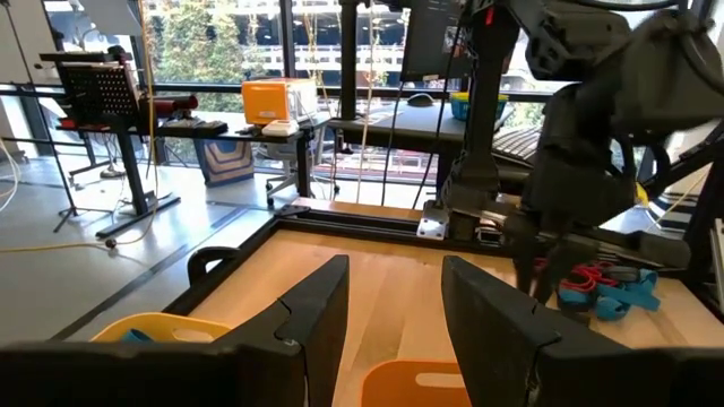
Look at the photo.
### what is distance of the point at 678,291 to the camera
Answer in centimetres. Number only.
55.8

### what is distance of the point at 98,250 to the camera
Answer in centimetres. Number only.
234.3

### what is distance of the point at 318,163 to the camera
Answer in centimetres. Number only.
278.6

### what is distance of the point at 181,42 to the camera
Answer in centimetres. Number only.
340.5

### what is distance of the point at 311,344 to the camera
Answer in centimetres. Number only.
6.2

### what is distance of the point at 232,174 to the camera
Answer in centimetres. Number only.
351.0

